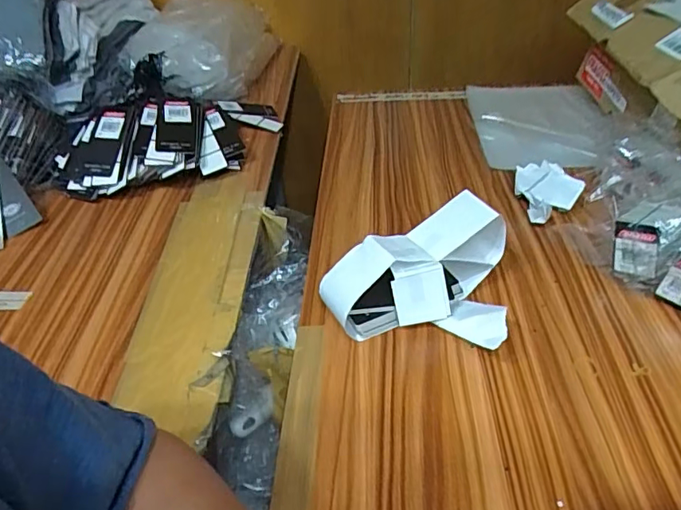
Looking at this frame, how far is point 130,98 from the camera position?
0.766 m

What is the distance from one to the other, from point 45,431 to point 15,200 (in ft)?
1.622

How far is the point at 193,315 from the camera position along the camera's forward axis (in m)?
0.512

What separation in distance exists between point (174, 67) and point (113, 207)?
27.5 cm

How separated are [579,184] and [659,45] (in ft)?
0.568

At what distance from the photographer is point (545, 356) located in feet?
1.483

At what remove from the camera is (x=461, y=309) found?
1.569ft

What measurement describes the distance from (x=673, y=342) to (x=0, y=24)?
2.734 feet

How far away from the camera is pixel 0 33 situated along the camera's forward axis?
63.0 centimetres

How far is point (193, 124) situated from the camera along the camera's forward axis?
2.310 ft

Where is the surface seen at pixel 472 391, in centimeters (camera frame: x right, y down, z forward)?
(10.5, 10.9, 42.3)

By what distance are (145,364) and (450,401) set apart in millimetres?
268

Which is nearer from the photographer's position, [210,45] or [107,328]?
[107,328]

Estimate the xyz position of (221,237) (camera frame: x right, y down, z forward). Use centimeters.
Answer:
(-14.0, -2.0, 60.5)

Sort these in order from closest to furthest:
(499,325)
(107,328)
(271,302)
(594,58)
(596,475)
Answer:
(596,475)
(499,325)
(107,328)
(271,302)
(594,58)

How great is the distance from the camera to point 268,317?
1.911 ft

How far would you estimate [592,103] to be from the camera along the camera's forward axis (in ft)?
2.600

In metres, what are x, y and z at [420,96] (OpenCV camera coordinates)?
(0.133, -0.264, 0.875)

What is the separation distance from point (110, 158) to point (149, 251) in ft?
0.534

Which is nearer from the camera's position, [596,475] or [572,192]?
[596,475]

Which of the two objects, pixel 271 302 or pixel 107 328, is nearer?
pixel 107 328

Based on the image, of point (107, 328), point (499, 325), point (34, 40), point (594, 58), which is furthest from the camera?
point (594, 58)

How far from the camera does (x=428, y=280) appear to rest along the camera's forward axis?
1.500 ft
